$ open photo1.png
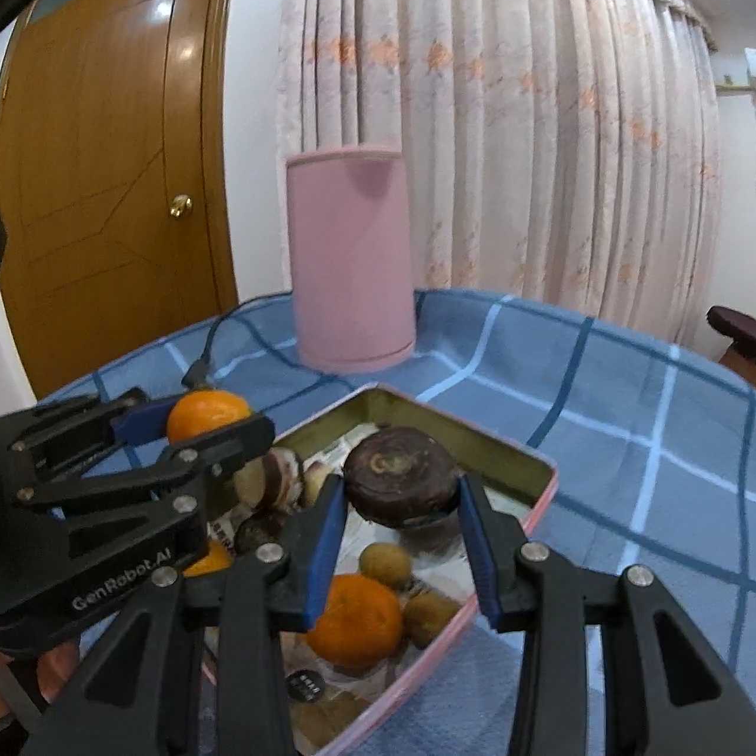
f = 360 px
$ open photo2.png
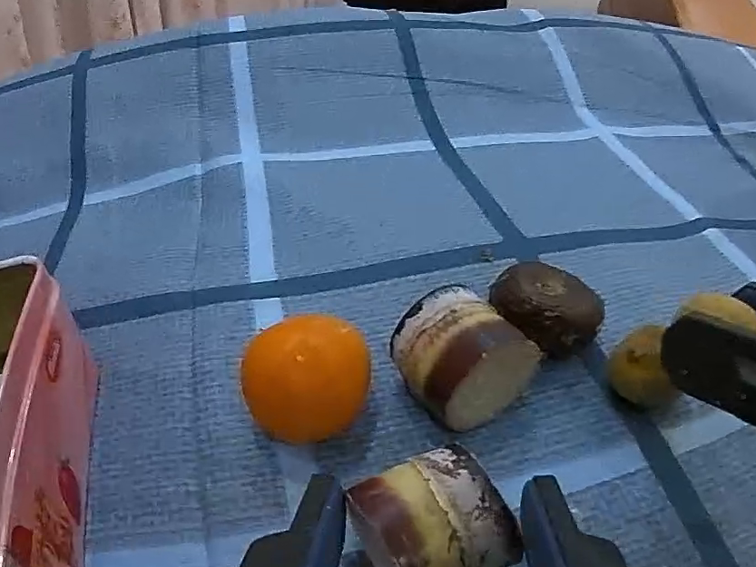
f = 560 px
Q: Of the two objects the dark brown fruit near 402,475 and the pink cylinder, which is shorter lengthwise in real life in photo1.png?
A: the dark brown fruit
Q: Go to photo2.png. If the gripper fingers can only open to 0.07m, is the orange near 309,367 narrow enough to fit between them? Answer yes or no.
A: yes
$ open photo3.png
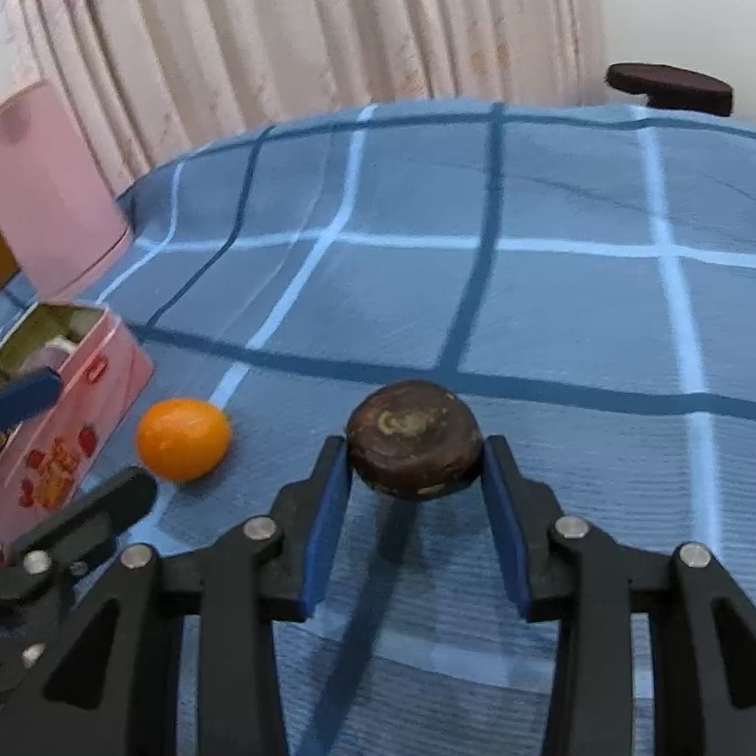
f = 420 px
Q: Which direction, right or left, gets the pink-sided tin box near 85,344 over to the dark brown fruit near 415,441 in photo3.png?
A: right
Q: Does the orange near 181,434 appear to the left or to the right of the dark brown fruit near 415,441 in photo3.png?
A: left
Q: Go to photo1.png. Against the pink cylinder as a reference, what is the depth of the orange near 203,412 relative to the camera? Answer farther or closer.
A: closer
